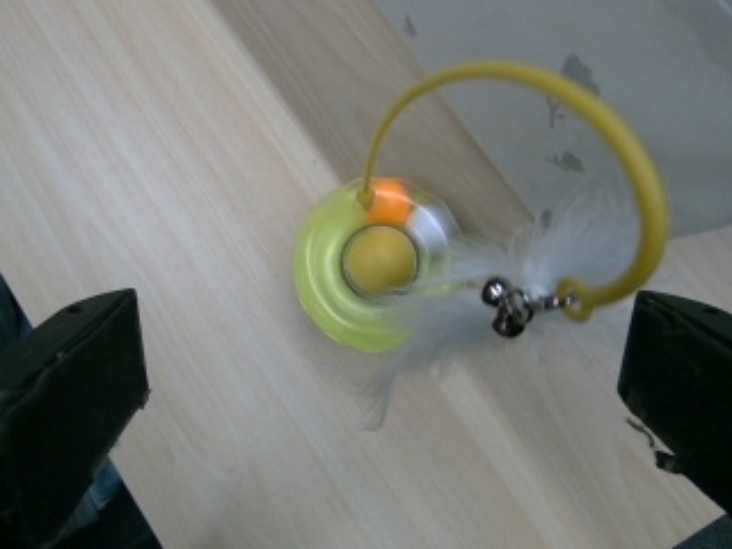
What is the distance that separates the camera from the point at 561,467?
11.15 inches

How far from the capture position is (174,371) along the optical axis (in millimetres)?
292

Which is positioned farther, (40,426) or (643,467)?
(643,467)

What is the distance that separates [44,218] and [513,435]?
1.028ft

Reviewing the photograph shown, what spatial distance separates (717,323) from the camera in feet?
0.251

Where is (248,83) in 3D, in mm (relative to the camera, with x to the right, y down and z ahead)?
(-73, -119, 304)

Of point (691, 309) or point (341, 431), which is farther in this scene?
point (341, 431)

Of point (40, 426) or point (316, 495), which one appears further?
point (316, 495)

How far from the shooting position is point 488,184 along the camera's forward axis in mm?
295

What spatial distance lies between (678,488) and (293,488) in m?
0.213

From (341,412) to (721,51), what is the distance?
234 millimetres

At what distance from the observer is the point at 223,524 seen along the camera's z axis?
0.933 feet

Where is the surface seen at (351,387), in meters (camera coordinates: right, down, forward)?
(-0.009, 0.066, 0.289)

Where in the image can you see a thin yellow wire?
[589, 104]

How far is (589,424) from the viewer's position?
28.5 centimetres

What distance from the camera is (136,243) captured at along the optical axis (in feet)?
0.979

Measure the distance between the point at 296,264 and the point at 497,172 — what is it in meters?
0.134

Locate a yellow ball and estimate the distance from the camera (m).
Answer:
(380, 257), 0.232 m

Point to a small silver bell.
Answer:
(511, 309)

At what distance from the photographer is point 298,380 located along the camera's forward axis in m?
0.290
